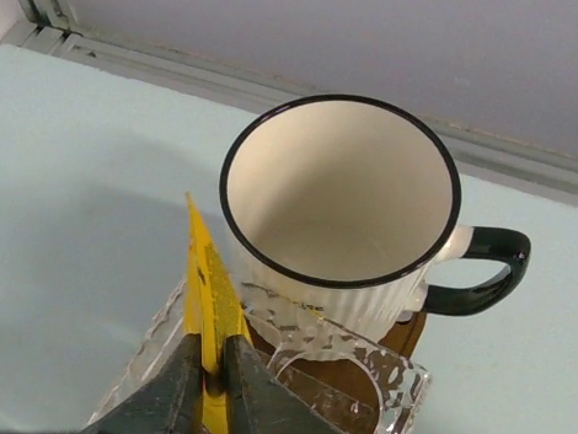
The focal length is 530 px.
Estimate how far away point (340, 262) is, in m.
0.263
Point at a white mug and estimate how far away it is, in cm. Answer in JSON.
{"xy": [340, 186], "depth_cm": 24.4}
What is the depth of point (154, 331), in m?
0.203
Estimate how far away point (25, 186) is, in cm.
37.9
